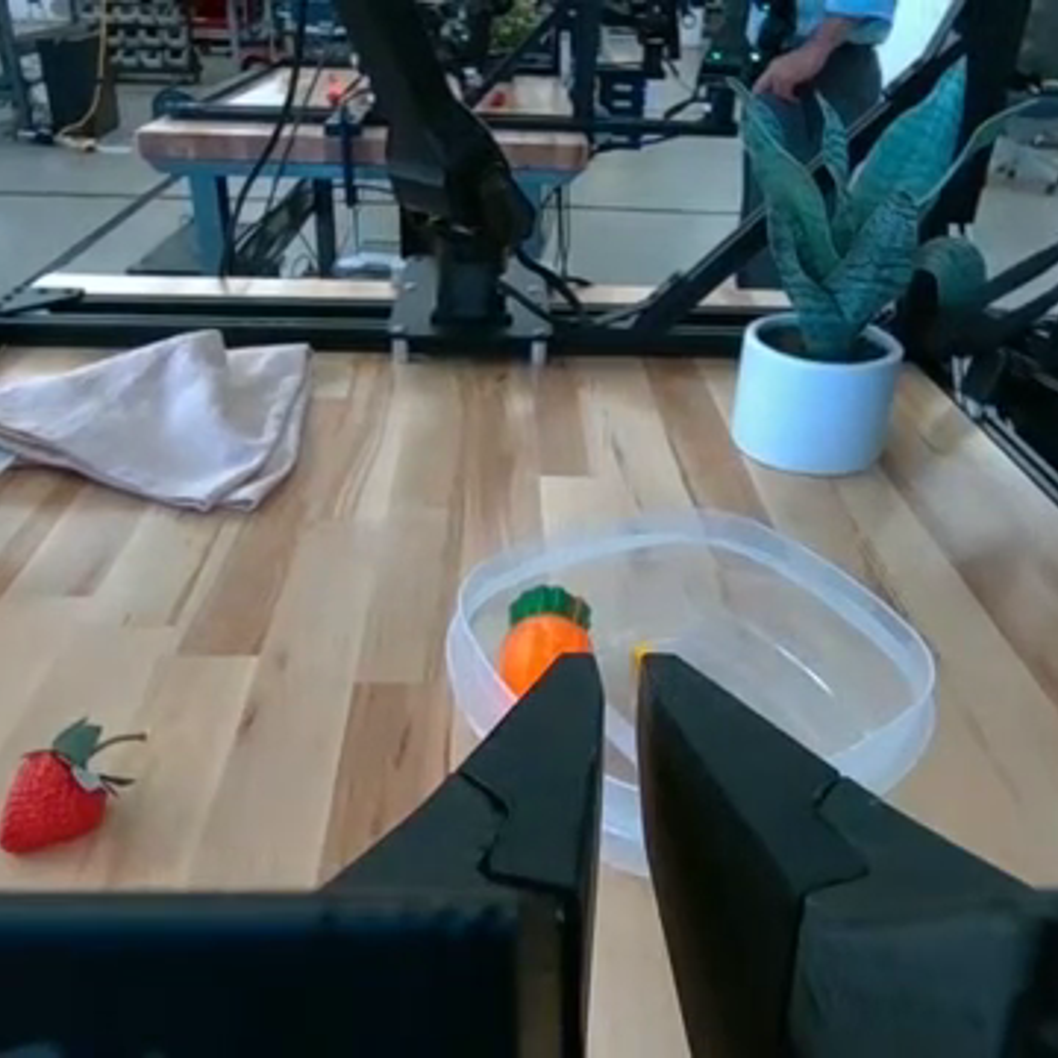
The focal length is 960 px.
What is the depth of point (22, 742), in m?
0.37
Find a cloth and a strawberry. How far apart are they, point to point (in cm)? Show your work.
Cloth: pixel (171, 421), depth: about 57.6 cm
Strawberry: pixel (60, 794), depth: about 32.6 cm
Difference in the image plane: about 17.0 cm
Depth difference = 57.6 - 32.6 = 25.0 cm
Straight-line distance = sqrt(difference in the image plane^2 + depth difference^2) = sqrt(17.0^2 + 25.0^2) = 30.2 cm
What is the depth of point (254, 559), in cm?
48.8
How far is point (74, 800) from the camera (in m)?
0.33
